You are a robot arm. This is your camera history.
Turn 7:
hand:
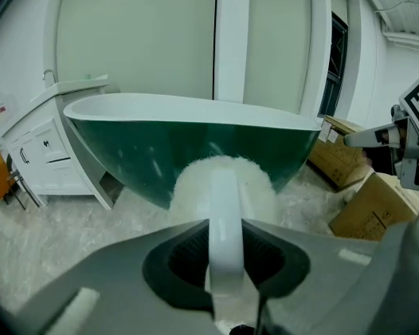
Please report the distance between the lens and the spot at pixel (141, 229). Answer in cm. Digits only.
61.3

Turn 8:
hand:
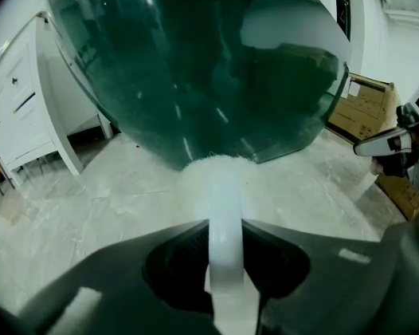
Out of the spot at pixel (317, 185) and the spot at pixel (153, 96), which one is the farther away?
spot at pixel (317, 185)

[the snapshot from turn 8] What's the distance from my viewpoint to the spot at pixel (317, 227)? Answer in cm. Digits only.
22.5

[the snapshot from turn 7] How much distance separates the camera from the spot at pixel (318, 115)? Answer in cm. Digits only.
125.2

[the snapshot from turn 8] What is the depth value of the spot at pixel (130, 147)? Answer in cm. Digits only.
59.6

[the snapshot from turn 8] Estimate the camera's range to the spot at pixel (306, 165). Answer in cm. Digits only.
41.1

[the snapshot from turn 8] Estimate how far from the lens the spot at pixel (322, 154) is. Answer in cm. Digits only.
46.5

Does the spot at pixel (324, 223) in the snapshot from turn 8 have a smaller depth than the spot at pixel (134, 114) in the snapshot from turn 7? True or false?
True.

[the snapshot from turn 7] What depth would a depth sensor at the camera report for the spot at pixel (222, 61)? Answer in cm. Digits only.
65.4

